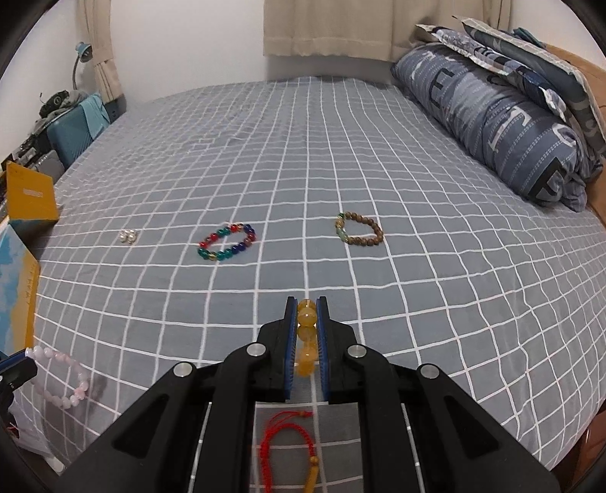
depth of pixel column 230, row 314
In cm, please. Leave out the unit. 21.2
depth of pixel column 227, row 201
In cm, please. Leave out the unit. 34.3
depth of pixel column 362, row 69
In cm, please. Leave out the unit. 83.9
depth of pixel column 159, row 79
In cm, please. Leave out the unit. 80.1
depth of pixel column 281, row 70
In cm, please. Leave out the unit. 85.3
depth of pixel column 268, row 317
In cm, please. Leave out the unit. 21.0
